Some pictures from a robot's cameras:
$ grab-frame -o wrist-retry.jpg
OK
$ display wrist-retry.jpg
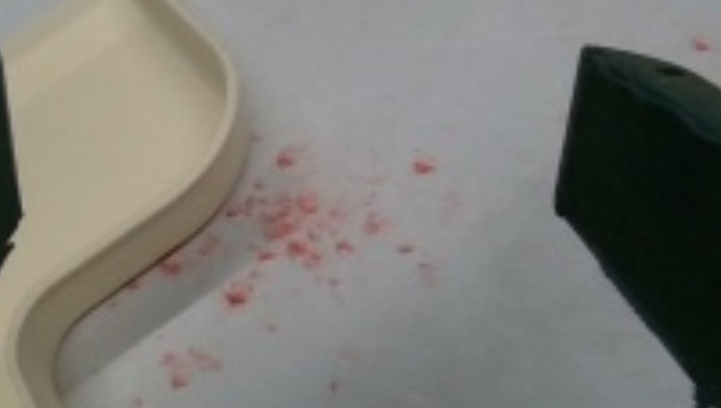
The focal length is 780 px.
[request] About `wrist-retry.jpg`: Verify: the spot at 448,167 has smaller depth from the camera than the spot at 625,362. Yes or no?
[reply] no
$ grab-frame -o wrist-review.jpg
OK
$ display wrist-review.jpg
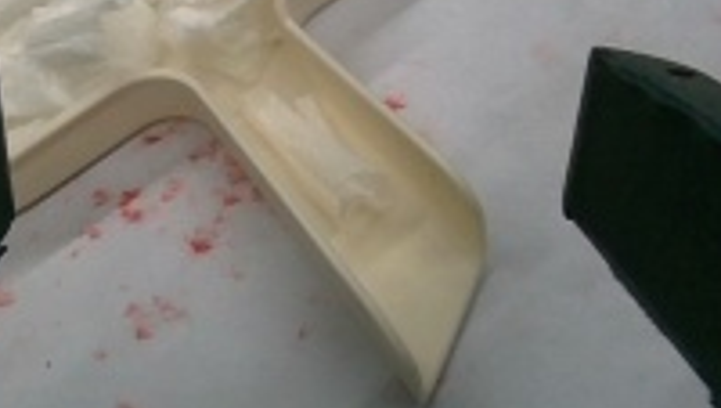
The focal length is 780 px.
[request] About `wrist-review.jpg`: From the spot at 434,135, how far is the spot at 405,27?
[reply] roughly 3.0 cm
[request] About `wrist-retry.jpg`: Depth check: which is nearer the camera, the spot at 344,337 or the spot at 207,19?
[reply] It looks like the spot at 344,337 is nearer.
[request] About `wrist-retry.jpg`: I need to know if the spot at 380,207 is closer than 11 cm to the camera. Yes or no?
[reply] no
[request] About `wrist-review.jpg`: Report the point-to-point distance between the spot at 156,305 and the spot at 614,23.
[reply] The distance is about 11.1 cm.
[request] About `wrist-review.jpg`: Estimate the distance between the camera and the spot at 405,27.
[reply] Estimated at 17.7 cm.
